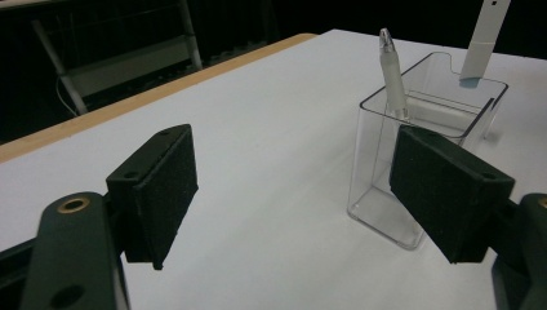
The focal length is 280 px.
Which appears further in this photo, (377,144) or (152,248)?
(377,144)

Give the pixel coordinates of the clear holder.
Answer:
(387,207)

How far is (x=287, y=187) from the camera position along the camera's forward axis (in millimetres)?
271

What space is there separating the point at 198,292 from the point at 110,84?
1828mm

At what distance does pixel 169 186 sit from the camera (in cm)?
9.0

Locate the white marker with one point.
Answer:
(481, 39)

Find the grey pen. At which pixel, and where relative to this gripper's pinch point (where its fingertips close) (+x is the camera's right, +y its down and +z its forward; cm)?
(392,71), offset (7.6, -5.2, 8.1)

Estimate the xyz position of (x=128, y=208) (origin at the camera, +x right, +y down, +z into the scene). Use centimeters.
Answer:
(-3.9, 1.4, 7.6)

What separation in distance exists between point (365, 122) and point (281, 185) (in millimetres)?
122

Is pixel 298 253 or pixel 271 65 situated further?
pixel 271 65

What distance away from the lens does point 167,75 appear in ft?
7.628

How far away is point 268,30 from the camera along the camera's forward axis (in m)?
1.573

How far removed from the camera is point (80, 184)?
30.0 centimetres

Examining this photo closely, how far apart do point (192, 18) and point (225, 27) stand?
0.315m

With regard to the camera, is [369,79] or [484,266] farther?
[369,79]

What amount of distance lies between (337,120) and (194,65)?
70.17 inches

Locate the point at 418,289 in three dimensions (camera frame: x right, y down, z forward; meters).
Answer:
(0.097, 0.090, 0.185)

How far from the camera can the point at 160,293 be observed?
197mm

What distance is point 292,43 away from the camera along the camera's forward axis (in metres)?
0.685

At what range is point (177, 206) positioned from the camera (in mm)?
96
